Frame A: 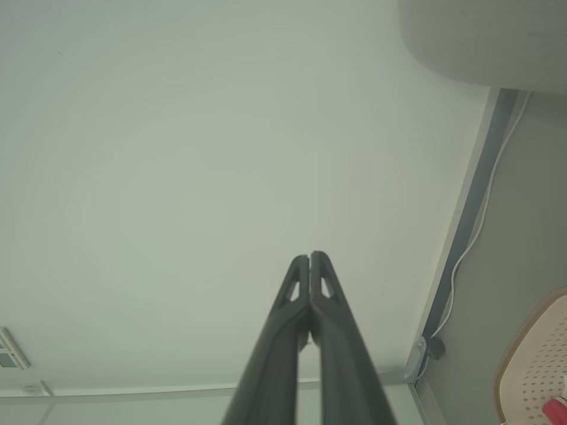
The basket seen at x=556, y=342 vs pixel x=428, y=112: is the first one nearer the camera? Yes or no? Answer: yes
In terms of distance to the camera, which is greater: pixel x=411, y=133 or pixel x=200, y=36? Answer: pixel x=411, y=133
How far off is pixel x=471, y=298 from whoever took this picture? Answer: Roughly 27.8 in from the viewpoint.
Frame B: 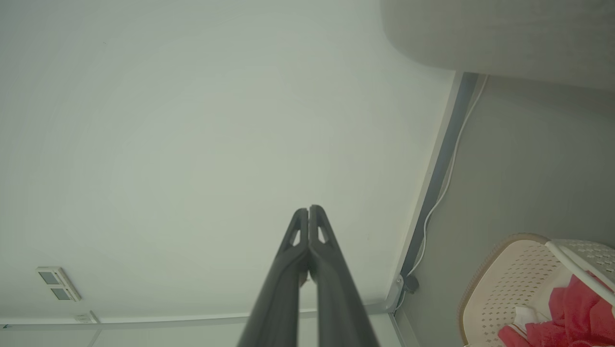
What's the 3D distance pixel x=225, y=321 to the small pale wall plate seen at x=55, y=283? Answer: Somewhere around 22.8 in.
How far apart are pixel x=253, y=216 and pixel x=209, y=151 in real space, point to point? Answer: ~9.3 in
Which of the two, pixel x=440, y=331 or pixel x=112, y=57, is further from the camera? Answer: Pixel x=440, y=331 is farther.
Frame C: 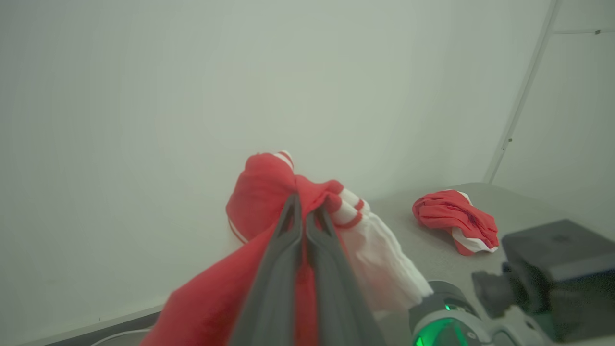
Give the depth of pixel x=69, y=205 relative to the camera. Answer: 16.4 in or so.
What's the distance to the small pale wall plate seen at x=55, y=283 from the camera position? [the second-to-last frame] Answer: 29.3 in from the camera.
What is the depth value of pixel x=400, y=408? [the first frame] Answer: That's 33.3 in.
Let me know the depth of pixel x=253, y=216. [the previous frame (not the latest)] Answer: The depth is 28.5 in.
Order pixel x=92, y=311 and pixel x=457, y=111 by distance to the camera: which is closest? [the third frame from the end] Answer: Pixel x=457, y=111, it seems.
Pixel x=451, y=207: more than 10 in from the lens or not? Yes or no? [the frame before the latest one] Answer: yes
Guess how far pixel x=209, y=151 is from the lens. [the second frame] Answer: The camera is 24.1 in from pixel x=209, y=151.
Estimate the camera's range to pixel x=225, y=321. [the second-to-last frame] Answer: Close to 35.5 in.
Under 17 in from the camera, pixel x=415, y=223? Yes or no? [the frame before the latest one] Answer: no
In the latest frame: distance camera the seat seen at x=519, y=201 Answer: 33.3 in from the camera.
